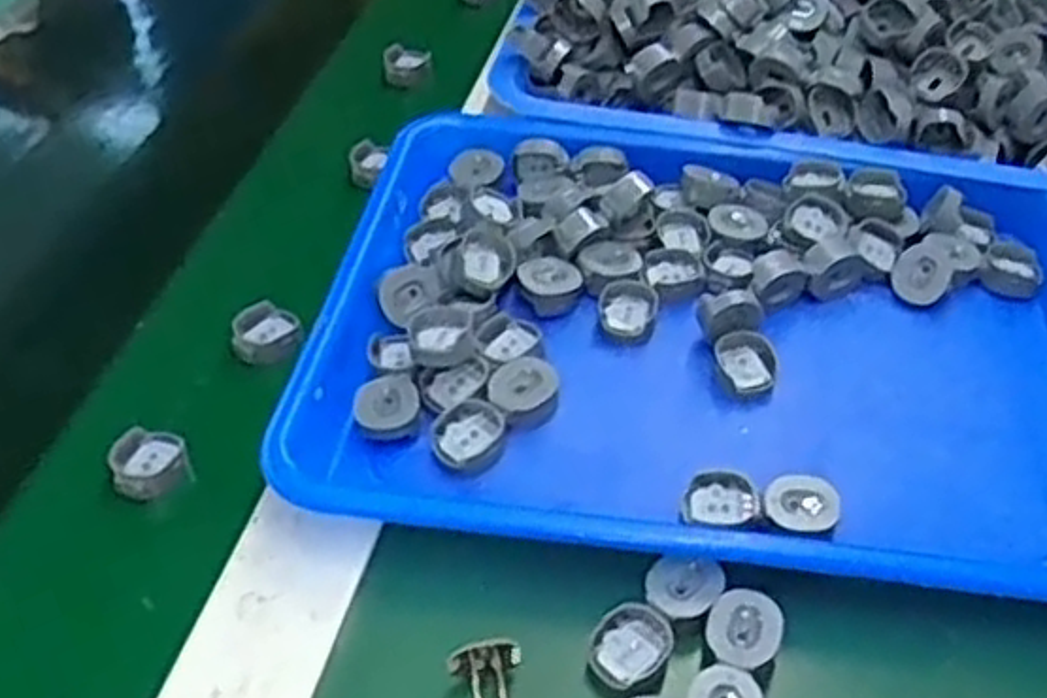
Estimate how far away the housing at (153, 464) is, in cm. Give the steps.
Edges: (106, 464), (190, 464)
True size ≈ 3.3 cm
Apparent size = 190 - 106 = 84 px
Focal length ≈ 1180 px
Distance from the camera = focal length * true size / apparent size = 1180 * 3.3 / 84 = 46.4 cm
